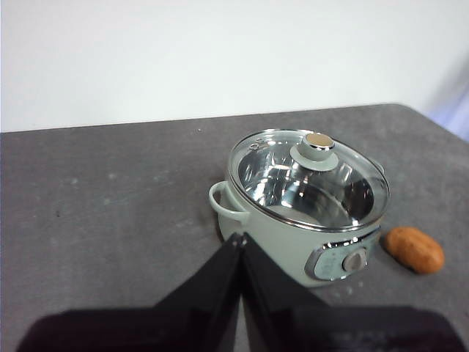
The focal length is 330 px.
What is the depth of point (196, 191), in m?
0.632
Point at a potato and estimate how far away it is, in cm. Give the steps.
Pixel: (415, 250)
Edges: (404, 265), (424, 233)
Size in the image = √((424 - 404)² + (265 - 233)²) = 38 px
Actual size ≈ 6.2 cm
Depth = focal length × actual size / size in the image = 330 × 6.2 / 38 = 53.8 cm
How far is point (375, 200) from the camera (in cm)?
48.5
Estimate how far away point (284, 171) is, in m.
0.579
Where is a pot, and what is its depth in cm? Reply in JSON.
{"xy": [293, 235], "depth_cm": 41.0}
